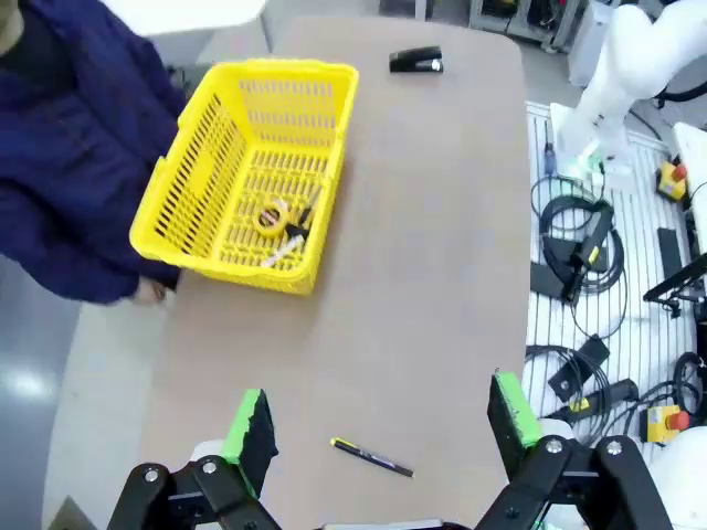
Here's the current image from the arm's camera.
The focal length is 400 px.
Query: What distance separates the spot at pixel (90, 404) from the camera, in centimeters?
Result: 146.4 cm
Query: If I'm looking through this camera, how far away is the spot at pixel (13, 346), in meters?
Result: 1.594 m
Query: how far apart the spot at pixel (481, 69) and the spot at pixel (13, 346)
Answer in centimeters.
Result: 245.5 cm
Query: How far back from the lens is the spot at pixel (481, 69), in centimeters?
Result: 80.0 cm
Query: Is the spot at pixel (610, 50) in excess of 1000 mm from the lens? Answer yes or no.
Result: No
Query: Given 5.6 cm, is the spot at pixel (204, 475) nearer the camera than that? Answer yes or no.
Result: No
